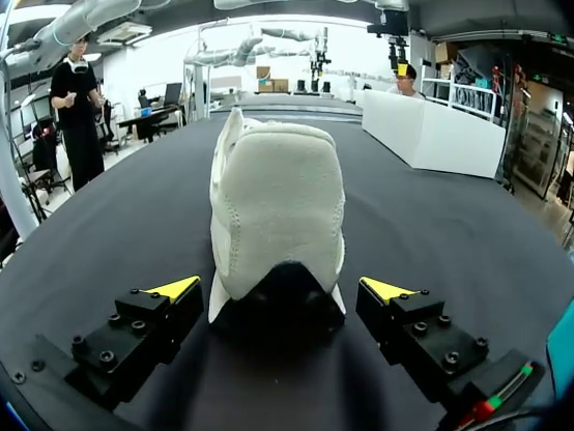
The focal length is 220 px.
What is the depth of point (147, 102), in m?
3.698
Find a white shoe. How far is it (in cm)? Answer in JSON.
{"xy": [278, 198], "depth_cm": 7.6}
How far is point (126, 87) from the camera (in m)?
4.173
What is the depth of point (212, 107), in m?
2.411
